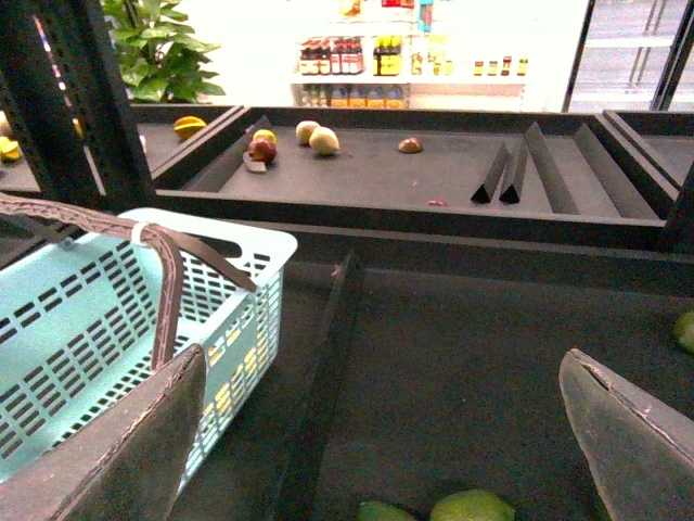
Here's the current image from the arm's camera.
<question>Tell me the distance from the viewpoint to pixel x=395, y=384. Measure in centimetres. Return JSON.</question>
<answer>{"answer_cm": 60.0}</answer>
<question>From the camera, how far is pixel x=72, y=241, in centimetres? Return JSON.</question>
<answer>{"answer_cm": 51.4}</answer>
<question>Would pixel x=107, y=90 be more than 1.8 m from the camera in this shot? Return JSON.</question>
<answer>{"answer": false}</answer>
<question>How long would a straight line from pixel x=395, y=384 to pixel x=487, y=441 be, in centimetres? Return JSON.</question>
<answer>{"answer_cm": 13.9}</answer>
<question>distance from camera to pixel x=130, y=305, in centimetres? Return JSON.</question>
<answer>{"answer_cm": 59.7}</answer>
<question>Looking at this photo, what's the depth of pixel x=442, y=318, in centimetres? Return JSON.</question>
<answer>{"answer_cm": 71.6}</answer>
